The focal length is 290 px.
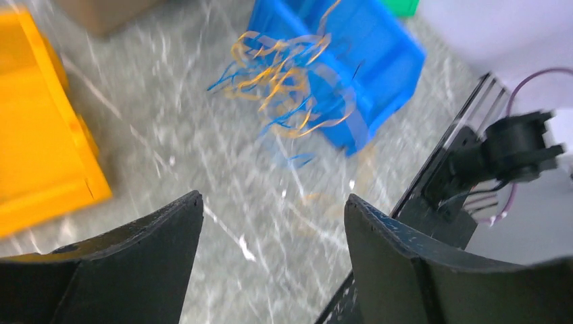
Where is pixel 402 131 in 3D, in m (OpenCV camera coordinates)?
(0.197, -0.055, 0.491)

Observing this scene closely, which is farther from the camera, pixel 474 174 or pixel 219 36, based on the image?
pixel 474 174

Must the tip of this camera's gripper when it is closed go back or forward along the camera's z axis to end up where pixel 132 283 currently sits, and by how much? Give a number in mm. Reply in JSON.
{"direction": "back", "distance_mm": 69}

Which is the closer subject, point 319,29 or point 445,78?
point 319,29

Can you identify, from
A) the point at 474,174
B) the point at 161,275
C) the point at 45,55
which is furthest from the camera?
the point at 474,174

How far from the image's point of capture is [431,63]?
0.580 m

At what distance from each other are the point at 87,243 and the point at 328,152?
1.196 feet

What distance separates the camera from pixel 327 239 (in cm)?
38.3

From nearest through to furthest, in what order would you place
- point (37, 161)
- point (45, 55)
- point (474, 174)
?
point (45, 55) < point (37, 161) < point (474, 174)

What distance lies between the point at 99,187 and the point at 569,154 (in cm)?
53.3

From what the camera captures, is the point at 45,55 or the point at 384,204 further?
the point at 384,204

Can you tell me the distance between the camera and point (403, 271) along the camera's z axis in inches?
2.94

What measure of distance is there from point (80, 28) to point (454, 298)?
1.482 feet

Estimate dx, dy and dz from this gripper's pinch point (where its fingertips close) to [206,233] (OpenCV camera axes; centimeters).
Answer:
(-8.4, 6.2, 18.3)

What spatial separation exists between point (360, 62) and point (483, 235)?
35.1 centimetres

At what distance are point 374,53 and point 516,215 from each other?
398 mm

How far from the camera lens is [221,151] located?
0.367 metres

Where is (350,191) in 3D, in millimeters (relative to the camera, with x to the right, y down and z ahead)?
(92, 39, 418)

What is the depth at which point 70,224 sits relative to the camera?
0.289 meters

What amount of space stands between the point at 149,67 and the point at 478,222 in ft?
1.823

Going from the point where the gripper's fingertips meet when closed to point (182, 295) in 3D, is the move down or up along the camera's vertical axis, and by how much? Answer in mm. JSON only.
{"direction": "down", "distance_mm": 37}

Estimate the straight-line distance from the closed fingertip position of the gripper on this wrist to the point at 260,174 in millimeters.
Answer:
229

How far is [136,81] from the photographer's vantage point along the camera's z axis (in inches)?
14.05

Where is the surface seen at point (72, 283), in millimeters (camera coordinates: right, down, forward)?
(-42, 24, 57)

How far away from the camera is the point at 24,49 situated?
0.285 meters

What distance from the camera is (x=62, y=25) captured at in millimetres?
345

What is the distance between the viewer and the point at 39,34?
0.848ft
